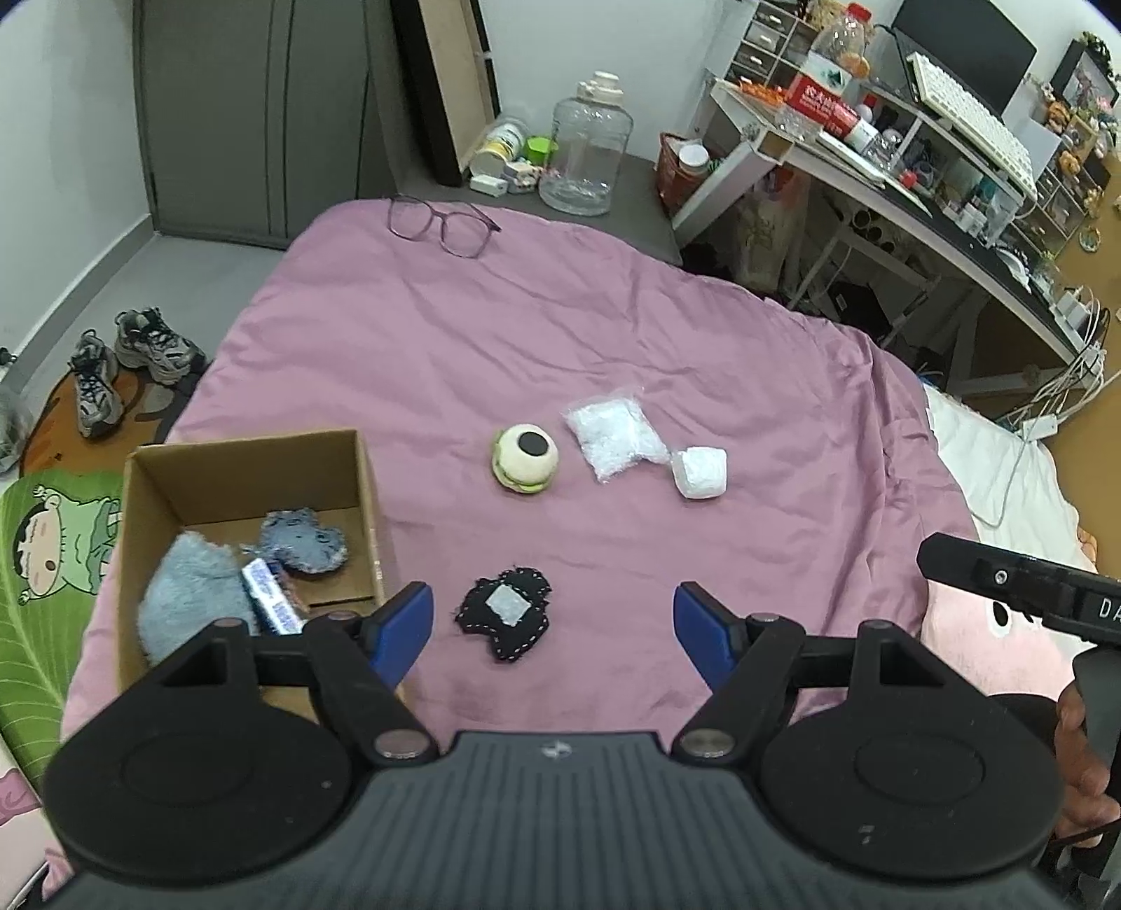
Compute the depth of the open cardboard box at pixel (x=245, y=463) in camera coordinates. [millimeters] 285 millimeters
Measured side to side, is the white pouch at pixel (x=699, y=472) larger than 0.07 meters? no
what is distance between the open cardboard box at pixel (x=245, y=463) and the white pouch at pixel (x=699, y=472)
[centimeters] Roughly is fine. 34 centimeters
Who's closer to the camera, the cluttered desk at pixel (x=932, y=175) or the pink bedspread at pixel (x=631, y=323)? the pink bedspread
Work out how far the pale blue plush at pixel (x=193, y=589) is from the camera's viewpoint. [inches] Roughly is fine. 9 inches
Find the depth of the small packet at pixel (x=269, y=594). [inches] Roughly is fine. 10 inches
